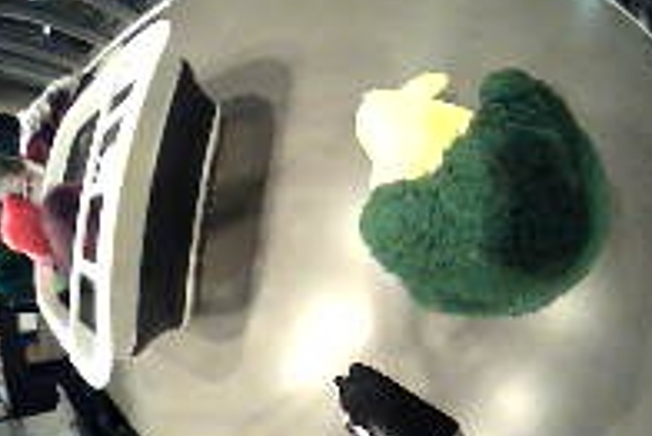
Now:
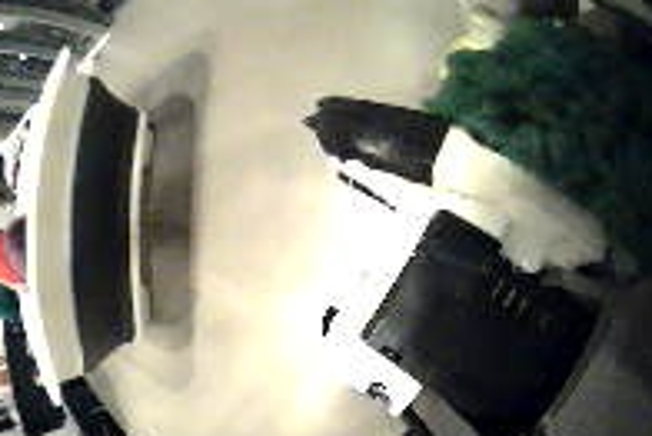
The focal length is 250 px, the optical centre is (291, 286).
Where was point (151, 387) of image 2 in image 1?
[185, 376]
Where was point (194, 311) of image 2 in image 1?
[249, 303]
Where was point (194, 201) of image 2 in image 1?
[266, 200]
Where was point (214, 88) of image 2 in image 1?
[293, 94]
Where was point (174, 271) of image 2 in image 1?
[229, 263]
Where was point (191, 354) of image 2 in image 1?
[239, 345]
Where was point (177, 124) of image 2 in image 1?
[248, 123]
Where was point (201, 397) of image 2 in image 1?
[242, 388]
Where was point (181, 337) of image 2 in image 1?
[228, 328]
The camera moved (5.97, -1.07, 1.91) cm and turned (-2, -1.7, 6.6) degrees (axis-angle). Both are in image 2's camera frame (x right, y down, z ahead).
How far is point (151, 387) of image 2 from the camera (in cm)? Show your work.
In image 1: (185, 376)
Lens distortion: too large to triangulate
Depth by eye ≈ 28.8 cm
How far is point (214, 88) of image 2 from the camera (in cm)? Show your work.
In image 1: (293, 94)
Lens distortion: too large to triangulate
Depth by eye ≈ 18.6 cm
